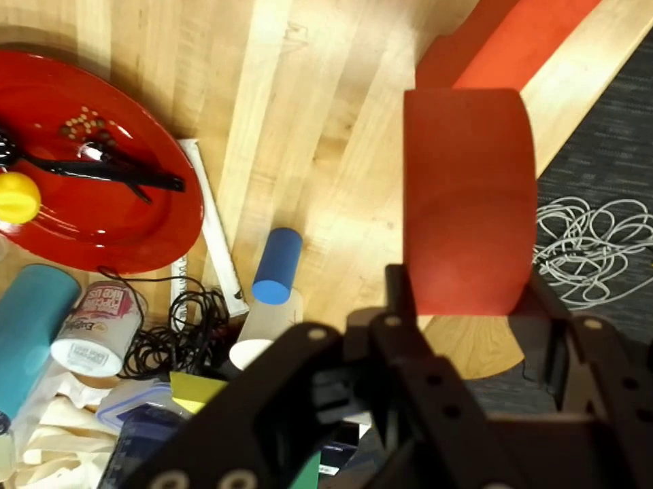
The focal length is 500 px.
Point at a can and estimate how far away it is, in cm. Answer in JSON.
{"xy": [94, 338], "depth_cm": 56.5}
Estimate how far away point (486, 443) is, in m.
0.077
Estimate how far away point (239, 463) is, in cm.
8.1
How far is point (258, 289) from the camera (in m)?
0.493
